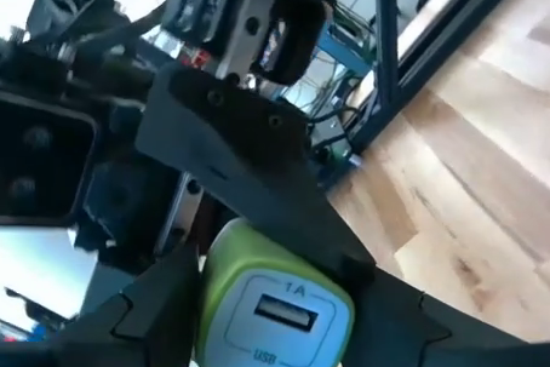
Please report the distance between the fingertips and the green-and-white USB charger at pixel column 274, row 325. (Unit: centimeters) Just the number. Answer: 3.4
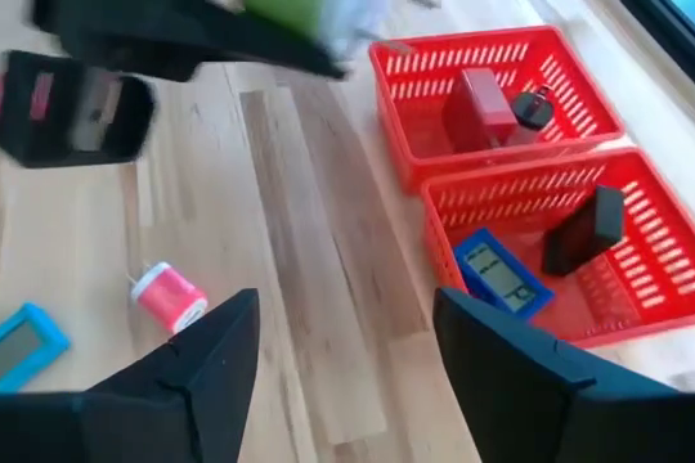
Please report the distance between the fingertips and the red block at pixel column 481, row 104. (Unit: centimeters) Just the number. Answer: 23.9
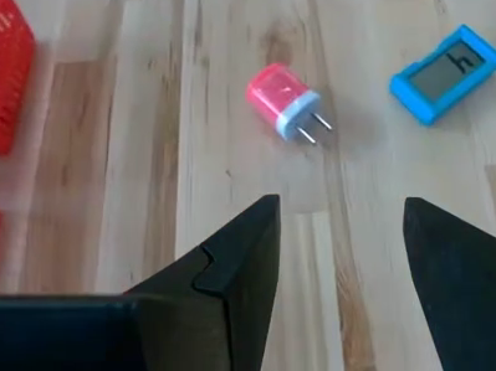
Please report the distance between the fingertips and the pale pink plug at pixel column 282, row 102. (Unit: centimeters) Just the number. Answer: 12.5
